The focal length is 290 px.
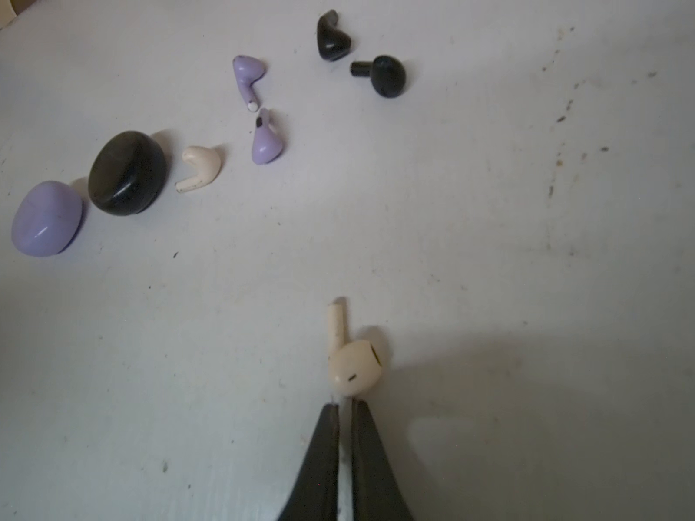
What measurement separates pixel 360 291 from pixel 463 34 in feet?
0.367

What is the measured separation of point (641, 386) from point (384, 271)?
0.246 ft

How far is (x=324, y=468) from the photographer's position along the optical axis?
6.9 centimetres

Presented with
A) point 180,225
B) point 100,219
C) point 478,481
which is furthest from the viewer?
point 100,219

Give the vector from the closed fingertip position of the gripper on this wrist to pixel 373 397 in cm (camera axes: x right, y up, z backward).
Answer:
(1.1, 0.5, -0.5)

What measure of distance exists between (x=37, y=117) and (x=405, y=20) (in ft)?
1.193

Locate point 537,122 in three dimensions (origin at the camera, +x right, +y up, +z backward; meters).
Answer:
(0.067, 0.046, -0.103)

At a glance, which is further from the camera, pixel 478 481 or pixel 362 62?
pixel 362 62

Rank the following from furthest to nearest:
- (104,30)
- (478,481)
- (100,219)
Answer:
(104,30) → (100,219) → (478,481)

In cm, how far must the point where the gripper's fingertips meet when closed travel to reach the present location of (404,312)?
3.9

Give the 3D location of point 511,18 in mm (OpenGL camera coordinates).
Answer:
(67, 92, -117)

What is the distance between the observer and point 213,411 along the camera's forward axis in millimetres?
120

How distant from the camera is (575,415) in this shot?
0.080m

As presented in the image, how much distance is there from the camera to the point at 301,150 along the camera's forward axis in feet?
0.458

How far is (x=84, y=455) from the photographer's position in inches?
5.55

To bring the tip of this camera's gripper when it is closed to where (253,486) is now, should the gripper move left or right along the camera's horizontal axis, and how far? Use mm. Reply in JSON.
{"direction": "left", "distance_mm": 32}

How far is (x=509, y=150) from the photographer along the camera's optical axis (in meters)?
0.104

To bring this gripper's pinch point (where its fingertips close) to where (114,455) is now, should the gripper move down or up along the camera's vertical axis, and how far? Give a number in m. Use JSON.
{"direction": "down", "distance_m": 0.035}

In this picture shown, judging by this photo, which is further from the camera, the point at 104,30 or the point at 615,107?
the point at 104,30

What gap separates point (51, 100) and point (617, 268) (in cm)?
44.1

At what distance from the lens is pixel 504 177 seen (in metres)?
0.102

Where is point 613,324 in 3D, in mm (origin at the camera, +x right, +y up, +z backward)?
(73, -17, -82)

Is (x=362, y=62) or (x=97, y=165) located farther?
(x=97, y=165)

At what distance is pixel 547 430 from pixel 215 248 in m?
0.143

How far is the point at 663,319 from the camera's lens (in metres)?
0.079

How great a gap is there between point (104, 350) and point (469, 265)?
0.183 meters

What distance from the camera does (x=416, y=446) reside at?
92 mm
